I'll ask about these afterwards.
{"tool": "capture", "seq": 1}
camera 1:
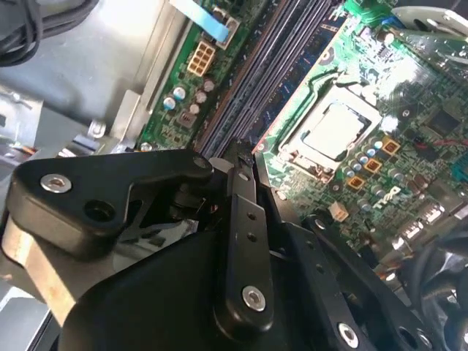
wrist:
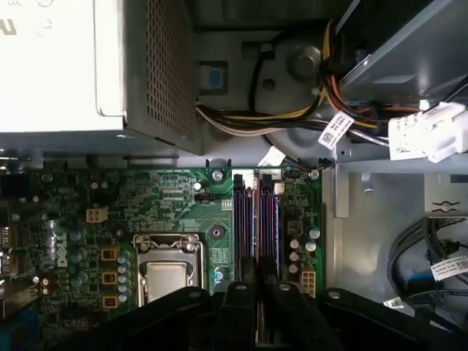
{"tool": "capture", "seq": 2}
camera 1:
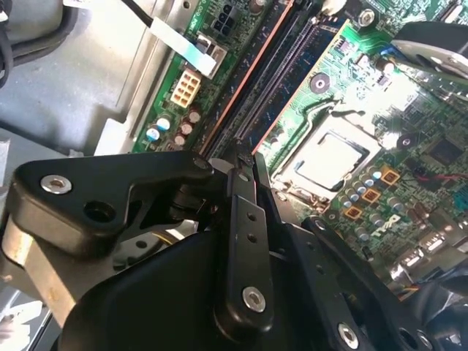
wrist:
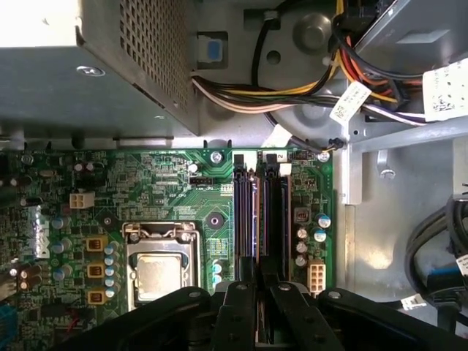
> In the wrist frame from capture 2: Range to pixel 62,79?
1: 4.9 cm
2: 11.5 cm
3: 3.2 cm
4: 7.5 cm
4
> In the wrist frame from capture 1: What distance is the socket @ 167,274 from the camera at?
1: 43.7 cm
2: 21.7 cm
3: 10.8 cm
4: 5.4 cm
2
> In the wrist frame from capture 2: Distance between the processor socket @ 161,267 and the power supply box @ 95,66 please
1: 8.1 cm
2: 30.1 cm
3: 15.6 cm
3
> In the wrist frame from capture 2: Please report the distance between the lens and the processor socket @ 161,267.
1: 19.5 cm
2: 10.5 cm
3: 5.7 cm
1
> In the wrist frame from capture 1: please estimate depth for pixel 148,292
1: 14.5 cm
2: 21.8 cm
2
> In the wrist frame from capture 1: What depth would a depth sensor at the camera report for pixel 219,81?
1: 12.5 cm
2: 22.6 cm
2
